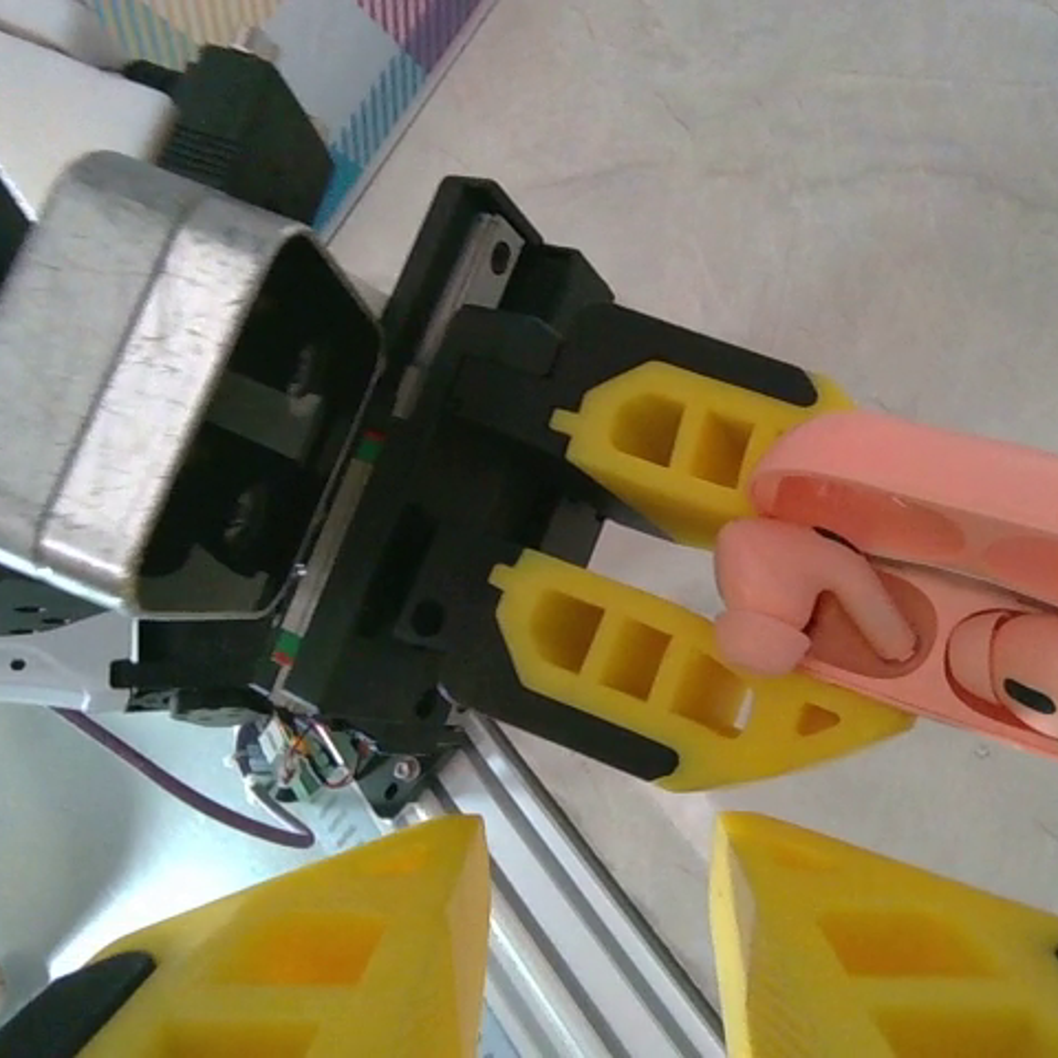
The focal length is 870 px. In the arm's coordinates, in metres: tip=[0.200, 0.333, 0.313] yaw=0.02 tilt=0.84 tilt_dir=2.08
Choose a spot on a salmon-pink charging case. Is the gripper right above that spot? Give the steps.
Salmon-pink charging case: pixel (1032, 521)
Going straight down, the gripper lands at: (937, 786)
Gap right in the picture: about 0.046 m
Gap up in the picture: about 0.037 m
Picture right, in the arm's axes = (cos(yaw), sin(yaw)) = (cos(0.02), sin(0.02)) = (1.000, 0.020)
Picture up, in the arm's axes = (-sin(yaw), cos(yaw)) = (-0.020, 1.000)
Move = gap right * picture right + gap up * picture up = 0.046 * (1.000, 0.020) + 0.037 * (-0.020, 1.000) = (0.045, 0.038) m
Target = tip + move = (0.200, 0.333) + (0.045, 0.038) = (0.245, 0.371) m
Distance to move = sqrt(0.045^2 + 0.038^2) = 0.059 m
Lined up (within 0.02 m)? 0.059 >= 0.02, so no
